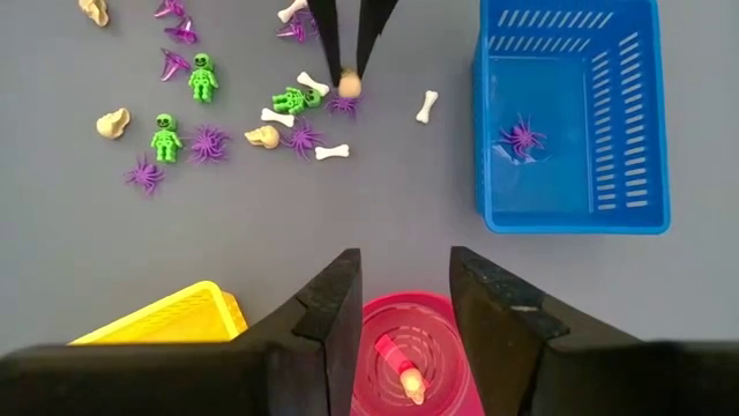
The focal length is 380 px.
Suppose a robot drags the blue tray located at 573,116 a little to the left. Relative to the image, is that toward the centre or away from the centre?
toward the centre
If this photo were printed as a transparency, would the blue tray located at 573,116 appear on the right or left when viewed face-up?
right
